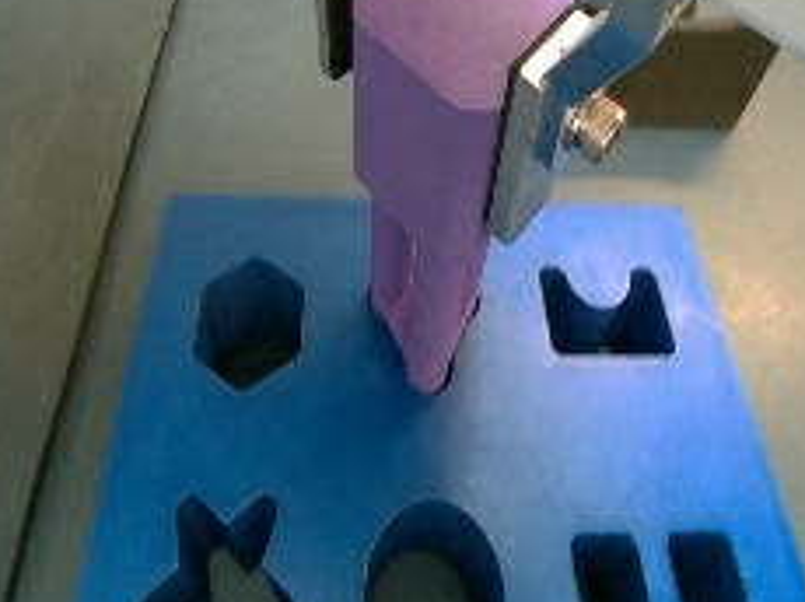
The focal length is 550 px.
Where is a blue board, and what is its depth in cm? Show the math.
Location: (593, 470)
Edge pixels: (117, 435), (757, 435)
Apparent span = 757 − 117 = 640 px
Physical span ≈ 22.6 cm
Distance from the camera = focal length × physical span / apparent span = 550 × 22.6 / 640 = 19.4 cm
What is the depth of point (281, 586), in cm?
16.5
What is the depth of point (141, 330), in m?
0.202
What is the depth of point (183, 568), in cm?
17.1
